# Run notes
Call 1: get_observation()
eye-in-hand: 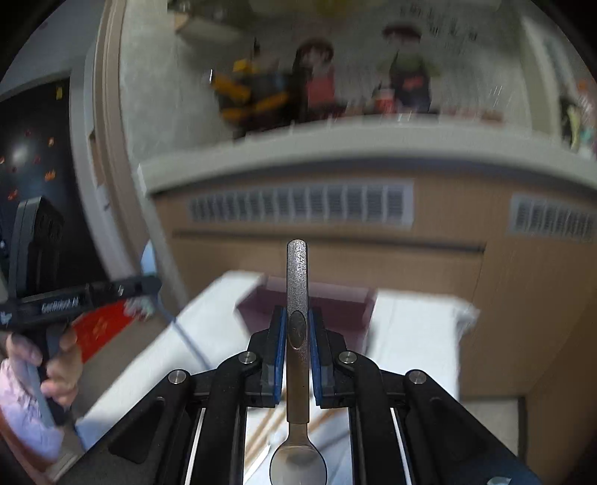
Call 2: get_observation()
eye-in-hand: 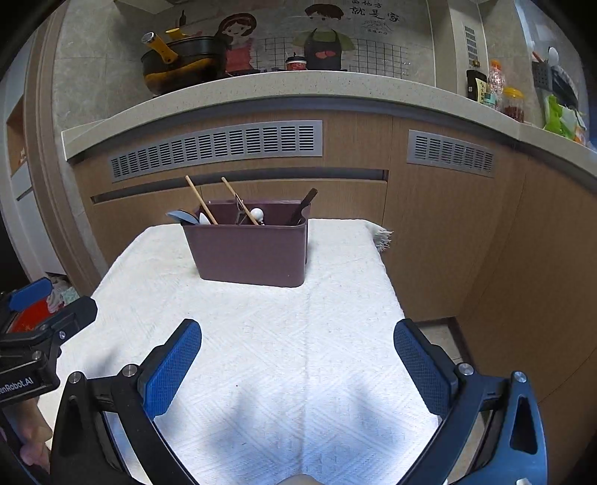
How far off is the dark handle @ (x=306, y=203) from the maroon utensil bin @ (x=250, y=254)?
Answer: about 0.108 m
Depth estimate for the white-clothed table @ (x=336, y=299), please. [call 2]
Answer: about 0.314 m
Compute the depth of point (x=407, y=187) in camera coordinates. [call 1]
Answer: about 0.338 m
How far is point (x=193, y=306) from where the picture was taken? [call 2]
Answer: about 0.303 m
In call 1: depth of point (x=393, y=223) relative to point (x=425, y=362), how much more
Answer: about 0.105 m
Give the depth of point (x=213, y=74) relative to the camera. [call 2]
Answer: about 0.538 m
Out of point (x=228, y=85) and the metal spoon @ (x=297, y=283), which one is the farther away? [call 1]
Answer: point (x=228, y=85)
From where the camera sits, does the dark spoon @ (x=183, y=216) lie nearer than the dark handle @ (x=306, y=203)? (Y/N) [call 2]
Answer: Y
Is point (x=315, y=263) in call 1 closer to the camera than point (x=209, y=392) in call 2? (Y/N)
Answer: N
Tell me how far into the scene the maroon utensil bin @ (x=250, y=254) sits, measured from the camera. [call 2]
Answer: about 0.311 m
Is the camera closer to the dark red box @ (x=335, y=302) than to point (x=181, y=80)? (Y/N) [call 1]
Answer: Y
